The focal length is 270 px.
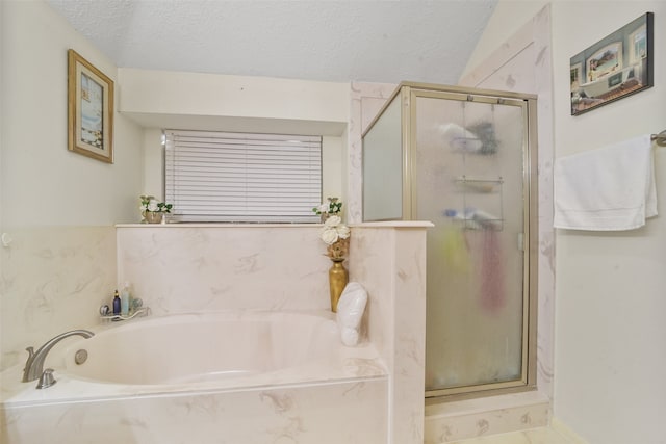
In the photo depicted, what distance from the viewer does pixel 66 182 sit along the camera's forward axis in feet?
4.57

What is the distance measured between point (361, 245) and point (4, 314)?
63.0 inches

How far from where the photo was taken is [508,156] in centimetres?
150

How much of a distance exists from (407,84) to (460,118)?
338 millimetres

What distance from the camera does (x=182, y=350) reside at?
1696 millimetres

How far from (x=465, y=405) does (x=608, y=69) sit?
1.64m

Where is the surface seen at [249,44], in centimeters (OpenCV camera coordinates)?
(-54, -115, 176)

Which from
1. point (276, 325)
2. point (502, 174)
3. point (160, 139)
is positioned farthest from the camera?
point (160, 139)

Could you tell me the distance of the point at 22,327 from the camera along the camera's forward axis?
1183 mm

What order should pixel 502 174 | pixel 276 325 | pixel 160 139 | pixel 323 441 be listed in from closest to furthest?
pixel 323 441 < pixel 502 174 < pixel 276 325 < pixel 160 139

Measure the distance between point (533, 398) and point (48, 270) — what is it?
8.17ft

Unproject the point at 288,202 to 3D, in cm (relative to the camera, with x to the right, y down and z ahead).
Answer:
(-37, -17, 229)

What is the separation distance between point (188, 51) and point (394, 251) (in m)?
1.83

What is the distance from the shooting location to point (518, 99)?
148 cm

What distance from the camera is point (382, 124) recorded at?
1726 millimetres

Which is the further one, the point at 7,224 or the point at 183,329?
the point at 183,329

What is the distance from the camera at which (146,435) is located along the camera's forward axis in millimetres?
970

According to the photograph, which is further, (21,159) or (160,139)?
(160,139)

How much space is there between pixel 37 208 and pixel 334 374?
1519mm

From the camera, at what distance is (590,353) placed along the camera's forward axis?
1.22 meters

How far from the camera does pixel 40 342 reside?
4.14 ft

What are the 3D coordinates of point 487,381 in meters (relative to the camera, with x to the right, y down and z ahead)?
(0.85, 0.87, 1.49)
